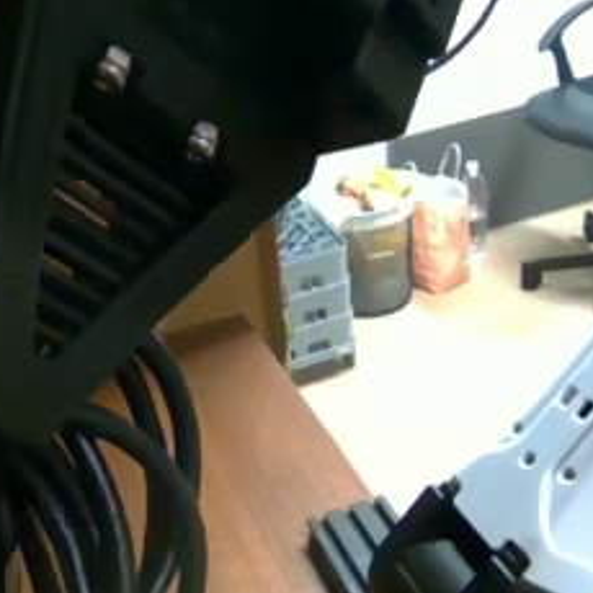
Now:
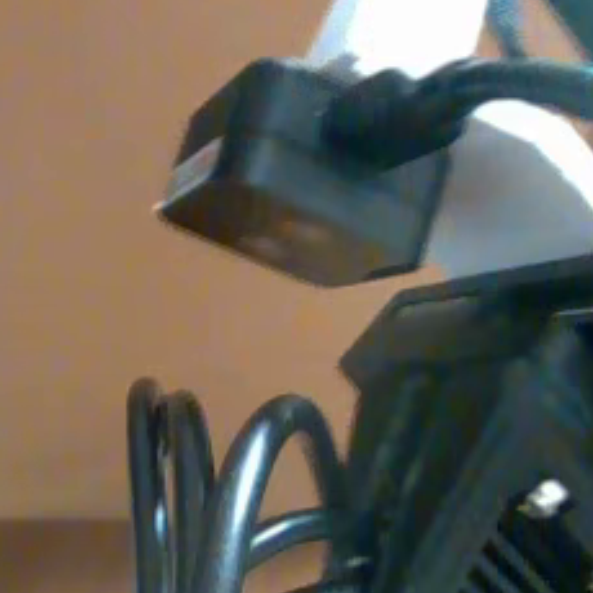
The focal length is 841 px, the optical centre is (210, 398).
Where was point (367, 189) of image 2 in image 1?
moved
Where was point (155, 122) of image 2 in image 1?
out of view
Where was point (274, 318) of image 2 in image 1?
out of view
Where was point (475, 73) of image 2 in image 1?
moved
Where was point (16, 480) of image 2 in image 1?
out of view
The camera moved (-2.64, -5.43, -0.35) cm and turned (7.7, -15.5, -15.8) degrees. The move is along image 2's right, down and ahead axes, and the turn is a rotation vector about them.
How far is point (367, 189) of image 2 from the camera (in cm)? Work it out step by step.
Same point in image 1: it moved, so can't triangulate
Estimated depth: about 14.1 cm
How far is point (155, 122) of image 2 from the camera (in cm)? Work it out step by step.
Same point in image 1: out of view, so can't triangulate
Estimated depth: about 73.1 cm
